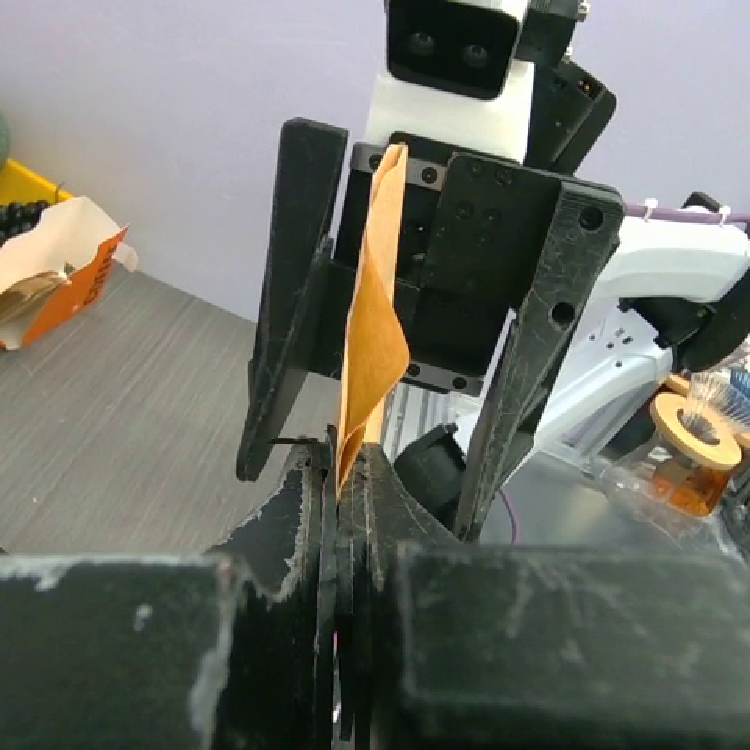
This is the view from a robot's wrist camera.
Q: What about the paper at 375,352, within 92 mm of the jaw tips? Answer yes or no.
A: Yes
